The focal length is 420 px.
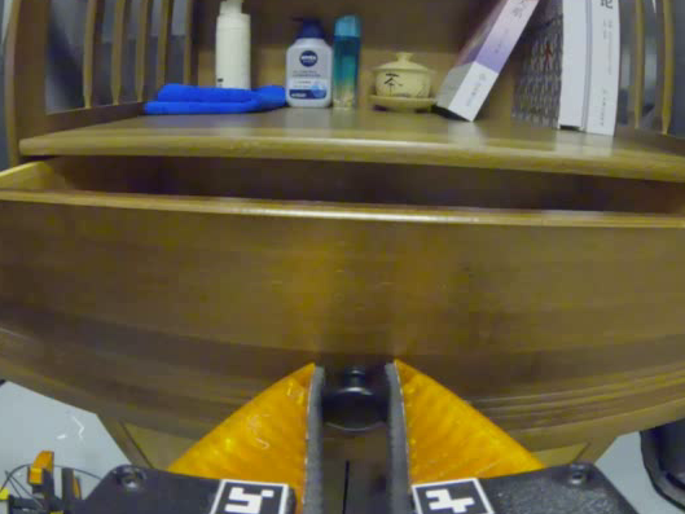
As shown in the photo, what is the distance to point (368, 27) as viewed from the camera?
1.661 feet

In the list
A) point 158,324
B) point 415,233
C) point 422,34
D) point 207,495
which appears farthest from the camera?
point 422,34

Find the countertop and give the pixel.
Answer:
[370, 137]

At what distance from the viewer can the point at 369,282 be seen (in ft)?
0.415

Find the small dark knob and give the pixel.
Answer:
[355, 396]

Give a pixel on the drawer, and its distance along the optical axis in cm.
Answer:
(358, 303), 13.0 cm

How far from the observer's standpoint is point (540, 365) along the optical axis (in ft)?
0.450

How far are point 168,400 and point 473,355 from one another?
0.125m

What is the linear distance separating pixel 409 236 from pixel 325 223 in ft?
0.079

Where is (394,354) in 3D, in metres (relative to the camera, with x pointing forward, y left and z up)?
(0.137, -0.017, -0.038)

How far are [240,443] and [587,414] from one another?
147 millimetres

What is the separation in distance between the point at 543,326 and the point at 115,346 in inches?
6.48

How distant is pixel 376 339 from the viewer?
0.135m

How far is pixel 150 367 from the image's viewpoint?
15.4cm

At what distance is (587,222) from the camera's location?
109 mm

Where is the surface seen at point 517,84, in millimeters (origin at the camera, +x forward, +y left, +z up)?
(477, -235, 258)

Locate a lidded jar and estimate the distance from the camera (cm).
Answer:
(404,78), 42.5 cm

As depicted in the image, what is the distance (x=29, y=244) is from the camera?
13.5 cm

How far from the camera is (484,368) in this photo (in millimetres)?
138

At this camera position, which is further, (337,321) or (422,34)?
(422,34)
